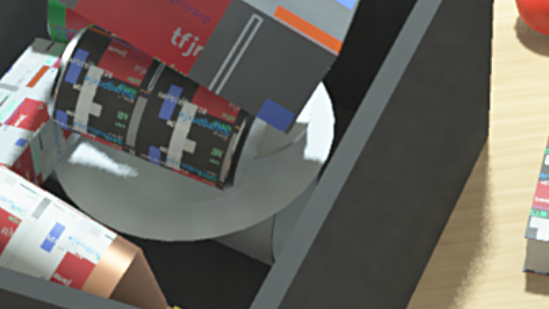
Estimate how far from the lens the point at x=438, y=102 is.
The photo places the point at x=438, y=102 at a depth of 132 centimeters.
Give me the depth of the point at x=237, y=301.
The z-distance from the camera to the point at x=237, y=301 is 139 centimeters.
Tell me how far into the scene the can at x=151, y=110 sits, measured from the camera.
From where the picture was taken, the can at x=151, y=110 is about 125 centimeters away.
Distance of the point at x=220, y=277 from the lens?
The distance between the lens and the point at x=220, y=277 is 140 centimeters.
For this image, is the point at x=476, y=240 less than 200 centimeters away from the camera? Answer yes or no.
yes
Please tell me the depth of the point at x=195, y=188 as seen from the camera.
The distance between the lens and the point at x=195, y=188 is 135 centimeters.
